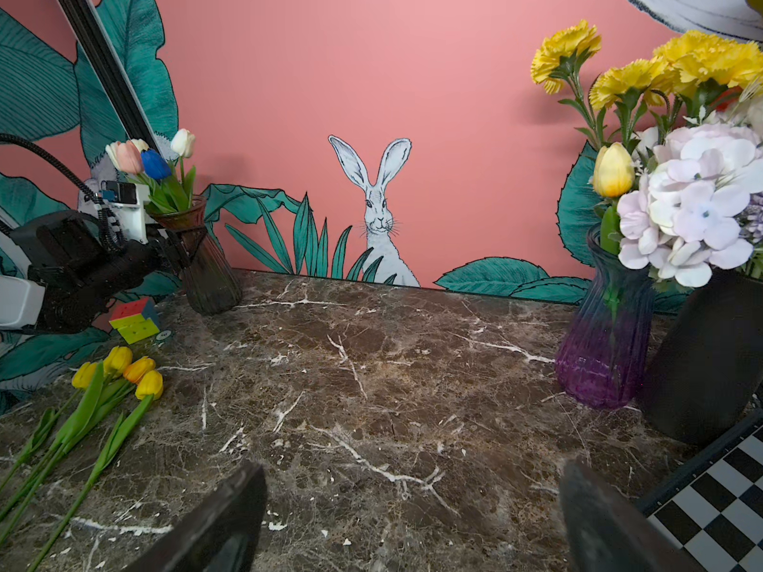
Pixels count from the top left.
sideways offset of the yellow tulip near (613, 171) from fingertips: Right by 18 cm.
sideways offset of the vase near (601, 360) from fingertips: Right by 24 cm.
the vase near (601, 360) depth along approach from the gripper tips: 27 cm.
